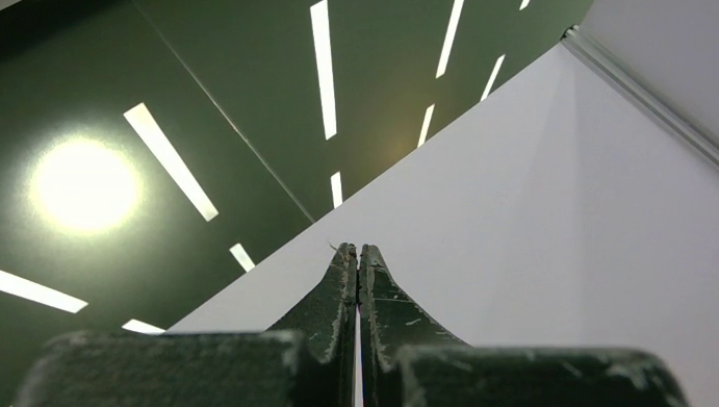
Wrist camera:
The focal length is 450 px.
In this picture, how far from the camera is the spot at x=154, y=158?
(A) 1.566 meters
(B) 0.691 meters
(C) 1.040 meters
(C)
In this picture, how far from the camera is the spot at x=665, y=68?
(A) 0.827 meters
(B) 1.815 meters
(A)
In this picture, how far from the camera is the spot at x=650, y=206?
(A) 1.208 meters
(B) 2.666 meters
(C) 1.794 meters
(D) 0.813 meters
(D)
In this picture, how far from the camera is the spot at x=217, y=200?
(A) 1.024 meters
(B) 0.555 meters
(A)
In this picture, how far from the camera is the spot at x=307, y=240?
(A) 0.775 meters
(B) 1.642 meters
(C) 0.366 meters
(A)
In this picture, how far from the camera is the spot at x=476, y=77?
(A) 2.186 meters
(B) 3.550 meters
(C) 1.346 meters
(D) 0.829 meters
(C)
